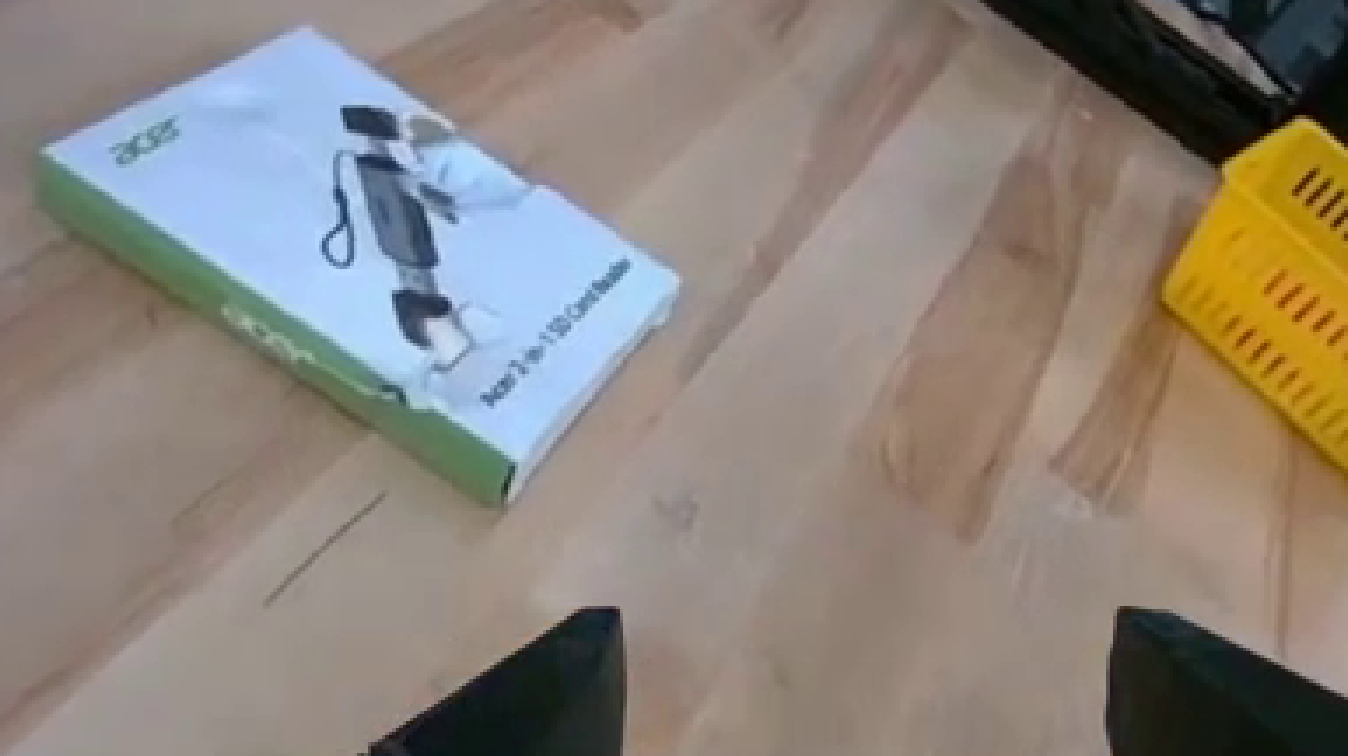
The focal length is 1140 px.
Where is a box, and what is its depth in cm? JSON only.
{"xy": [278, 183], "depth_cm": 24.6}
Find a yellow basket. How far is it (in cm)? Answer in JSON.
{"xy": [1335, 299], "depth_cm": 38.5}
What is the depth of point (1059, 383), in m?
0.37
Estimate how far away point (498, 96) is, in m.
0.32
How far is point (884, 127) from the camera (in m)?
0.42
